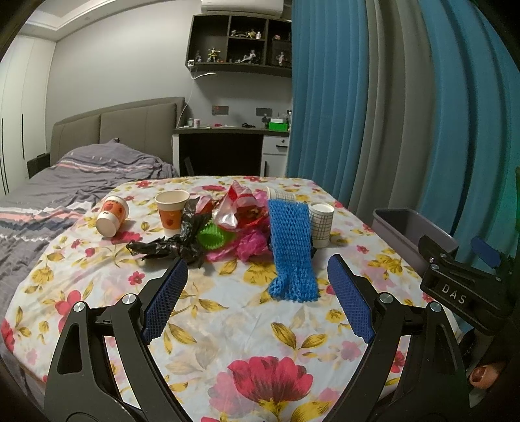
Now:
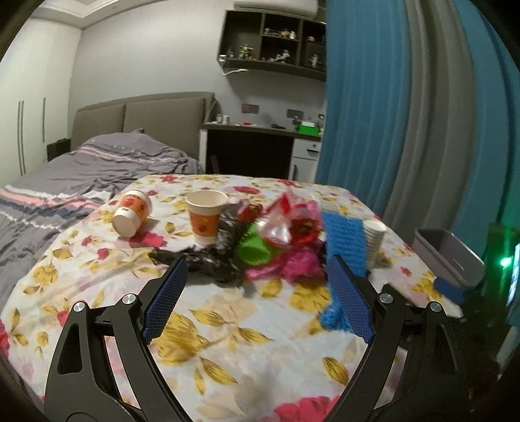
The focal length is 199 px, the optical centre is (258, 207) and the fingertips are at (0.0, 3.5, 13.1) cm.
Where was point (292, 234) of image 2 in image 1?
[238, 219]
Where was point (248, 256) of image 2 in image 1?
[207, 242]
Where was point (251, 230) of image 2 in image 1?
[209, 220]
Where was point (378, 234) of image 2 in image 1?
[327, 216]
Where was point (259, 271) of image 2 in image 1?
[217, 254]
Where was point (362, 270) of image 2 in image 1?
[308, 247]
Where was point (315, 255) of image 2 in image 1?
[263, 237]
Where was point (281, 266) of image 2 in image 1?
[235, 248]
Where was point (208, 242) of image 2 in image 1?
[174, 233]
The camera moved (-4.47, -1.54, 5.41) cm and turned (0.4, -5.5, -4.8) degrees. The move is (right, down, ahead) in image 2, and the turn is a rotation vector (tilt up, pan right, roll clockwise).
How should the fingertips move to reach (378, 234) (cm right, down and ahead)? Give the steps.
Match in image 1: (327, 216)
Lens distortion: too large to triangulate
Depth by eye ≈ 28.9 cm
Right of the camera ≈ 20.4 cm
Down from the camera ≈ 4.6 cm
From the fingertips = (right, down, depth) − fingertips = (20.4, 4.6, 28.9) − (0.0, 3.5, 13.1) = (20.4, 1.1, 15.8) cm
Would closing now pinch that exact spot? no
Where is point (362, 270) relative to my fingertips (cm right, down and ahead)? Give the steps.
Match in image 1: (308, 247)
Lens distortion: too large to triangulate
Depth by eye ≈ 24.2 cm
Right of the camera ≈ 14.8 cm
Down from the camera ≈ 9.0 cm
From the fingertips = (right, down, depth) − fingertips = (14.8, 9.0, 24.2) − (0.0, 3.5, 13.1) = (14.8, 5.5, 11.1) cm
Would closing now pinch that exact spot? no
